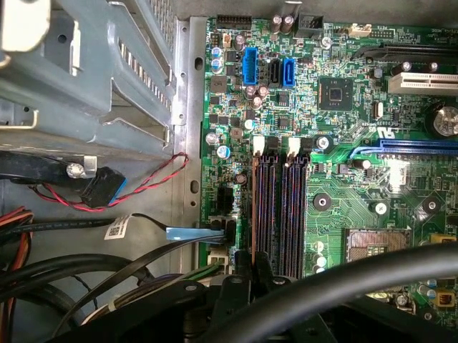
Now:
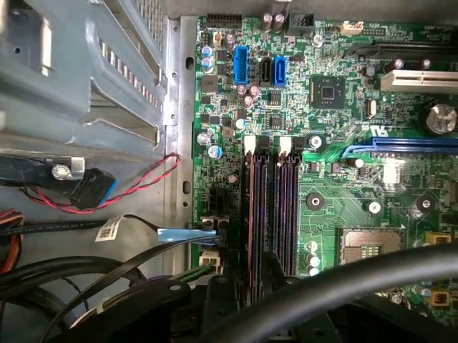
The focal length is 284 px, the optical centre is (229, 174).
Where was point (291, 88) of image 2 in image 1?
[299, 90]
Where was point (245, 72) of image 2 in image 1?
[253, 73]
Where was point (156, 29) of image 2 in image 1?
[167, 30]
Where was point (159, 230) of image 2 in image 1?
[168, 229]
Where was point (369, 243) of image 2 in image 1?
[375, 244]
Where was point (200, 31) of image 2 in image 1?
[209, 32]
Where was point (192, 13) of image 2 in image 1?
[201, 14]
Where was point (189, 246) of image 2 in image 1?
[196, 245]
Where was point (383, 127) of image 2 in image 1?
[390, 129]
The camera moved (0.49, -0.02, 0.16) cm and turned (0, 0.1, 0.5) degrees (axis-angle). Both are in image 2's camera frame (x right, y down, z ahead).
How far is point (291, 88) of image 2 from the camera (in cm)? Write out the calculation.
In image 1: (299, 90)
Lens distortion: small
With the camera's turn undone = (299, 90) rotated by (0, -0.1, -0.5) degrees = (298, 89)
Parallax in x = 298 - 291 = 7 px, too small to triangulate
Estimated depth ~ 18.3 cm
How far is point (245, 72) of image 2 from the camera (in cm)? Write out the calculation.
In image 1: (253, 73)
Lens distortion: small
With the camera's turn undone = (253, 73) rotated by (0, -0.1, -0.5) degrees = (252, 73)
Parallax in x = 252 - 245 = 7 px, too small to triangulate
Estimated depth ~ 18.0 cm
